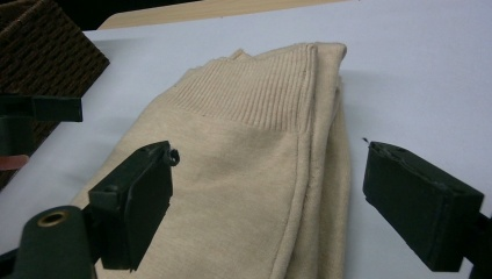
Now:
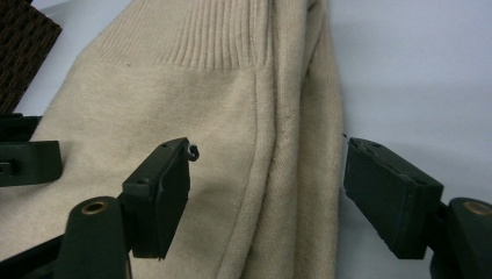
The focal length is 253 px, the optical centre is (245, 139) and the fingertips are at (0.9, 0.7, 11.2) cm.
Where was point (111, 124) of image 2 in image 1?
[188, 156]
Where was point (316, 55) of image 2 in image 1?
[333, 125]
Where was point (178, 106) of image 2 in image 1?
[240, 150]
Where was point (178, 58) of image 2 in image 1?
[245, 118]
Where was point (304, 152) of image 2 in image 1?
[323, 193]
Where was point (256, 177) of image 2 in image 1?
[297, 204]
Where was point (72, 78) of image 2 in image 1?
[152, 116]
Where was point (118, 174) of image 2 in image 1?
[191, 193]
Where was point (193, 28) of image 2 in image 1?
[257, 100]
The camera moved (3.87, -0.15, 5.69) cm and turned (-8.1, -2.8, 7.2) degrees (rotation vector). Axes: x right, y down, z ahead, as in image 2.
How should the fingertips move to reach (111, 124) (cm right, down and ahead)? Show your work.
Same point in image 1: (188, 156)
Lens distortion: small
With the camera's turn undone = (188, 156) rotated by (8.1, 2.8, -7.2) degrees = (201, 126)
Disparity in x = 201 - 111 = 90 px
Pixels from centre = 201 - 245 = -44 px
Depth = (focal length · move right - pixels from centre · move ahead) / disparity = (253 · 3.87 - (-44) · 5.69) / 90 = (979.11 - (-250.36)) / 90 = 1229.47 / 90 = 13.7 cm
Right of the camera = (x - centre x) · depth / focal length = (111 - 245) · 13.7 / 253 = -7.3 cm
Down from the camera = (y - centre y) · depth / focal length = (124 - 139) · 13.7 / 253 = -0.8 cm
Offset = (right, down, depth) - fingertips = (-7.3, -0.8, 13.7) - (0.9, 0.7, 11.2) = (-8.2, -1.5, 2.5) cm
Between the fingers? no
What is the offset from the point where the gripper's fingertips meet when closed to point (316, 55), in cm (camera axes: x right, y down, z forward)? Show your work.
Same point in image 1: (333, 125)
Lens distortion: small
With the camera's turn undone = (333, 125) rotated by (8.1, 2.8, -7.2) degrees = (344, 76)
Disparity in x = 344 - 316 = 28 px
Pixels from centre = 344 - 245 = 99 px
Depth = (focal length · move right - pixels from centre · move ahead) / disparity = (253 · 3.87 - 99 · 5.69) / 28 = (979.11 - 563.31) / 28 = 415.8 / 28 = 14.8 cm
Right of the camera = (x - centre x) · depth / focal length = (316 - 245) · 14.8 / 253 = 4.2 cm
Down from the camera = (y - centre y) · depth / focal length = (55 - 139) · 14.8 / 253 = -4.9 cm
Offset = (right, down, depth) - fingertips = (4.2, -4.9, 14.8) - (0.9, 0.7, 11.2) = (3.3, -5.6, 3.6) cm
Between the fingers? no
